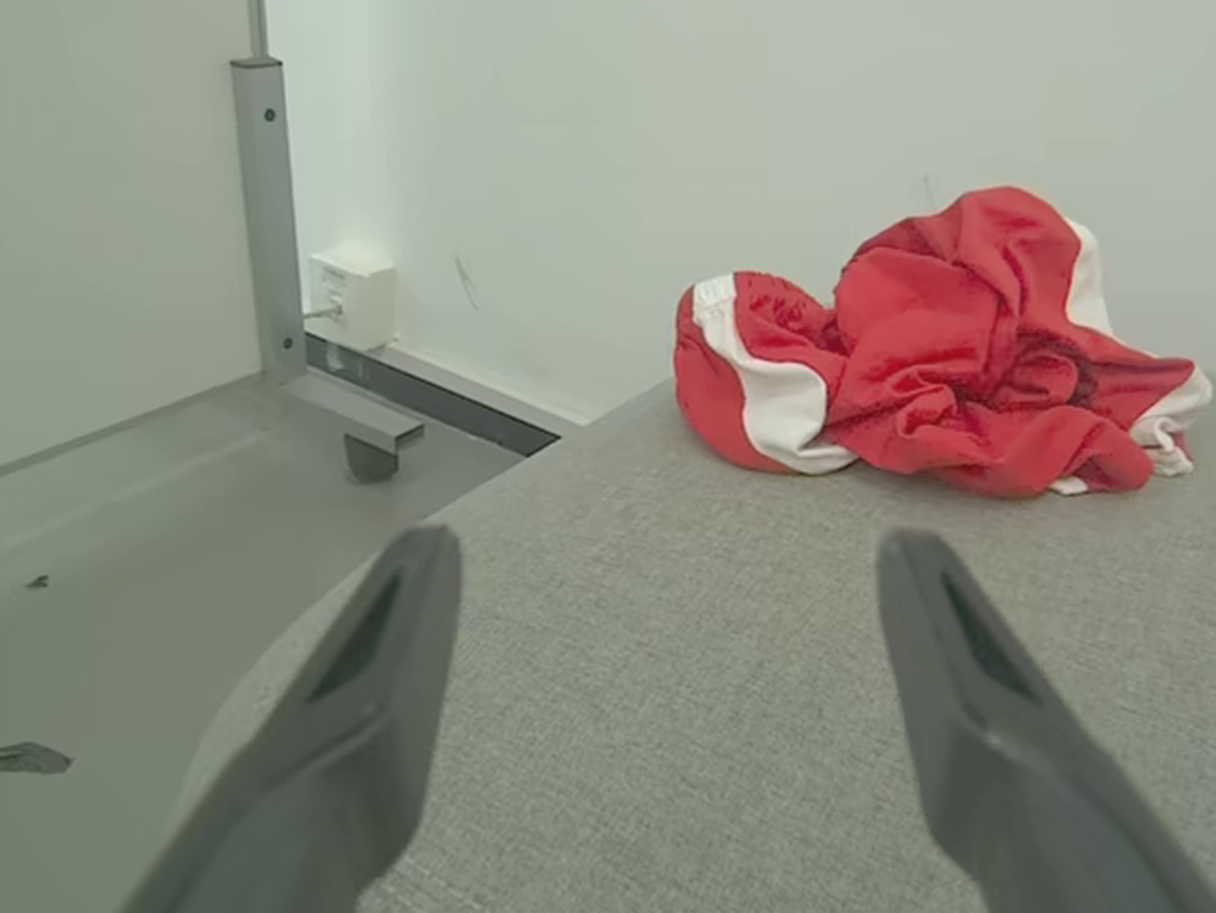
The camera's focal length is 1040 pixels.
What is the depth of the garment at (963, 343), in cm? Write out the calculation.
Real size ≈ 18.6 cm
Opposite edges: (675, 343), (1126, 343)
Size in the image = 1126 - 675 = 451 px
Depth = focal length * real size / size in the image = 1040 * 18.6 / 451 = 42.9 cm
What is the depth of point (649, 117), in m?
0.874
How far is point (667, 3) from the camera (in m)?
0.828
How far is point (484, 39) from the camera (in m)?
0.930
